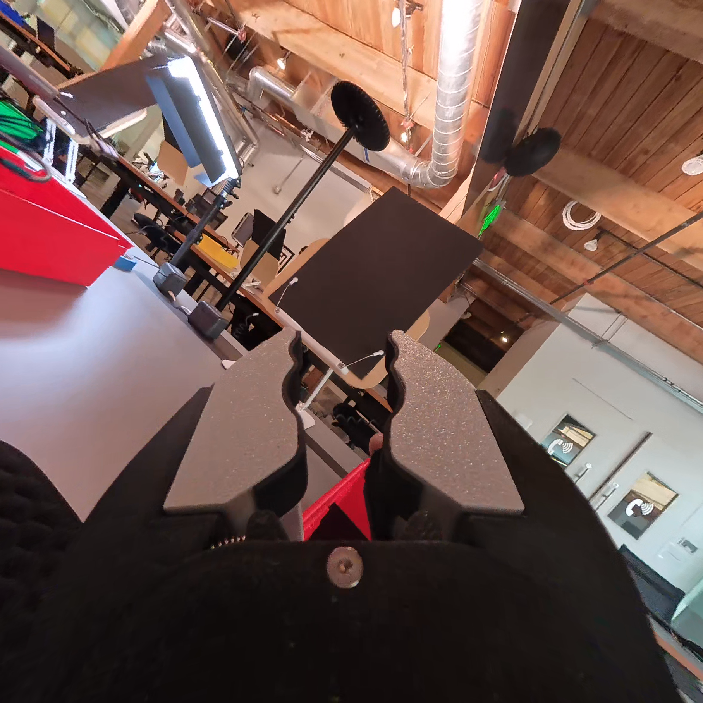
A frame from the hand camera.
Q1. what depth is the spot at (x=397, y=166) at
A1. The spot at (x=397, y=166) appears at a camera distance of 345.1 centimeters.

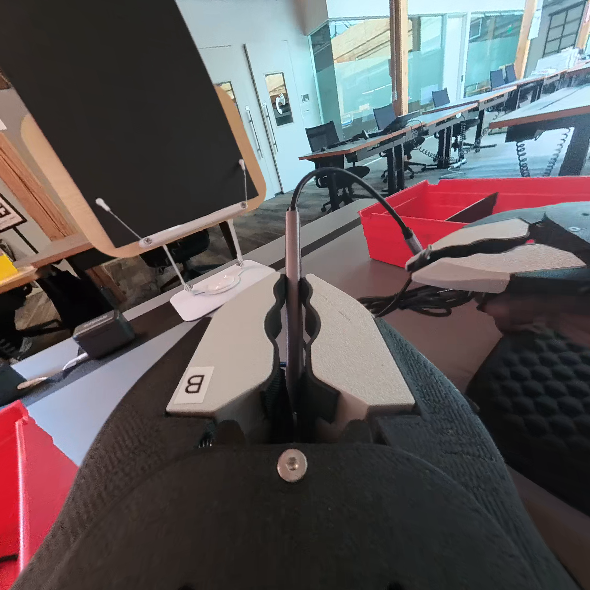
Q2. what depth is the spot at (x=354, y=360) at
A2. The spot at (x=354, y=360) appears at a camera distance of 7.7 centimeters.

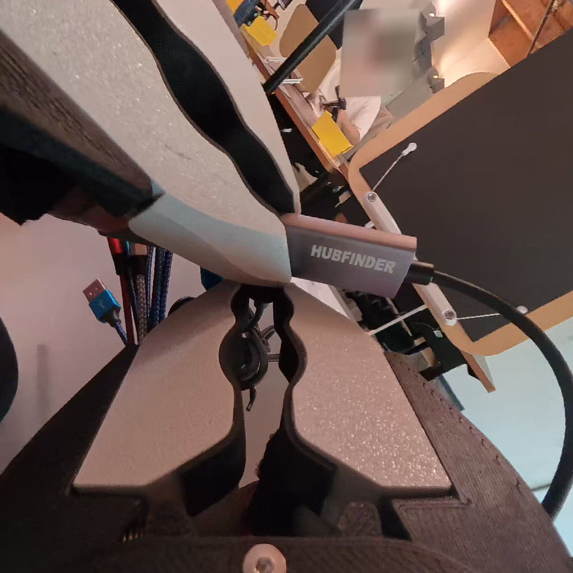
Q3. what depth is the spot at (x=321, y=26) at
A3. The spot at (x=321, y=26) appears at a camera distance of 150.3 centimeters.

